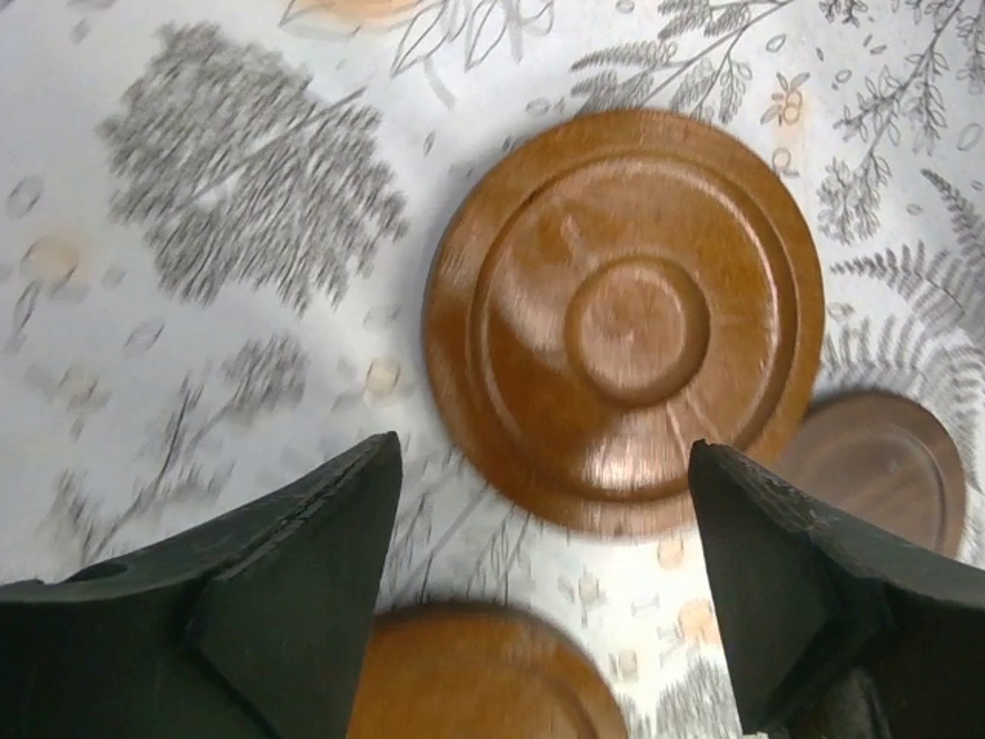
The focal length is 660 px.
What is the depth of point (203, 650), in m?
0.06
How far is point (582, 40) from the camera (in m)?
0.16
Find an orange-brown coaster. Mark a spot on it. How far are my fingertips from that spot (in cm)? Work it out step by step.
Where the fingertips would meet: pixel (546, 460), depth ≈ 14.9 cm
Orange-brown coaster: pixel (627, 293), depth ≈ 17.0 cm
Ahead = object depth − fingertip depth = 17.0 − 14.9 = 2.1 cm
Right of the fingertips ≈ 2.0 cm
Down from the fingertips ≈ -4.0 cm
Straight-line distance = √(ahead² + right² + down²) = √(2.1² + 2.0² + (-4.0)²) = 4.9 cm
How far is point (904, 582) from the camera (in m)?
0.07
